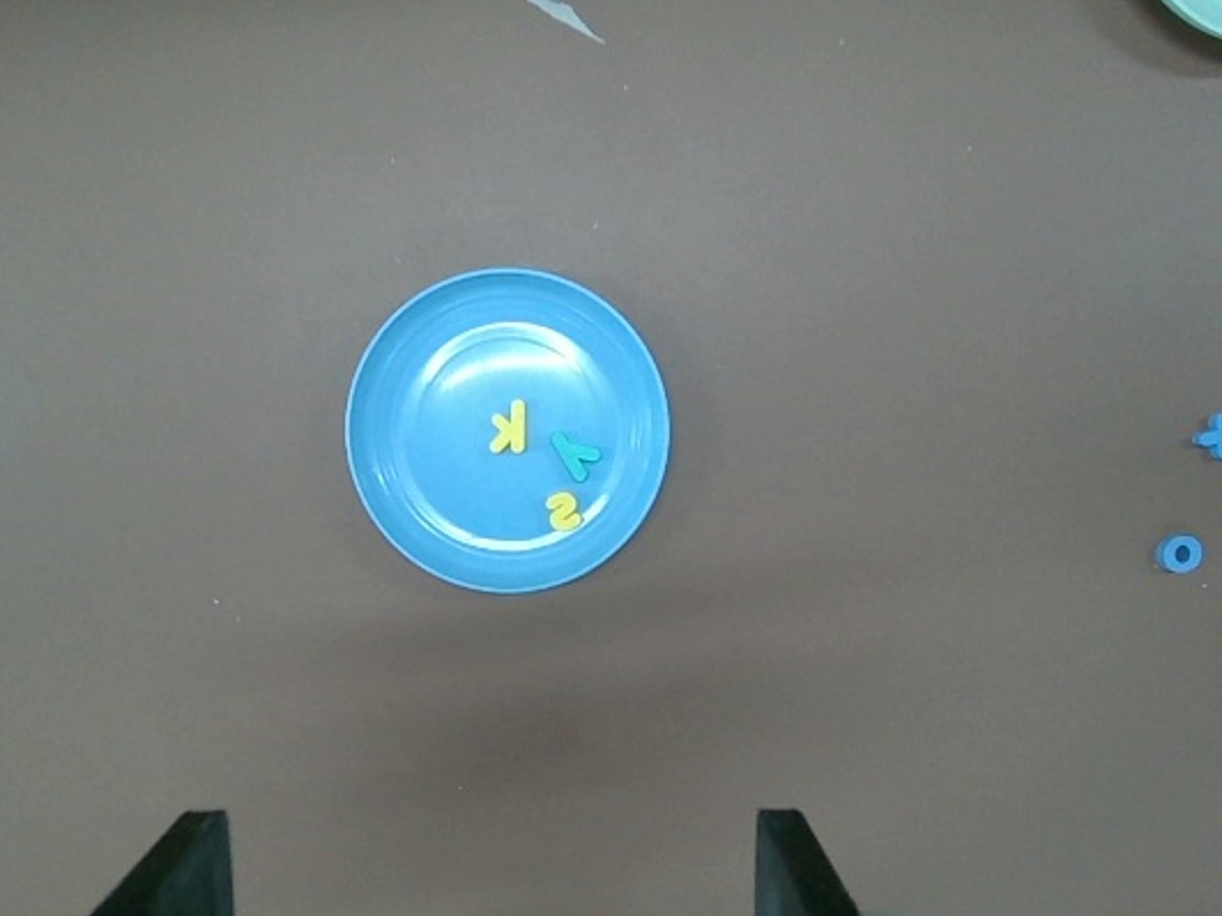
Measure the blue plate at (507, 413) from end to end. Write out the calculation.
Actual size ≈ 19.7 cm
Edges: (507, 270), (507, 592)
Size in pixels = 592 - 270 = 322 px
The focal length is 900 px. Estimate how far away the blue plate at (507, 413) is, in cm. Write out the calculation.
Distance = focal length * actual size / size in pixels = 900 * 19.7 / 322 = 55.1 cm
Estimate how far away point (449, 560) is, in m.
0.56
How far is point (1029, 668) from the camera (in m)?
0.58
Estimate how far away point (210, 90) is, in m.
0.55
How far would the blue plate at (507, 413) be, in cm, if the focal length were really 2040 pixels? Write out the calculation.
Distance = focal length * actual size / size in pixels = 2040 * 19.7 / 322 = 124.8 cm
